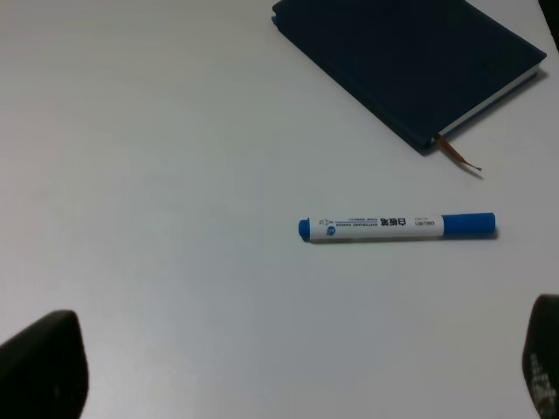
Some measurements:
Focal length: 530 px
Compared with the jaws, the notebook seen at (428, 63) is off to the right.
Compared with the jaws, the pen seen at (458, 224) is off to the right.
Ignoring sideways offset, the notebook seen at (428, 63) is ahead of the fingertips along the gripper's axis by 15.1 inches.
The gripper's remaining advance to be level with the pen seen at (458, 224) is 9.8 inches.
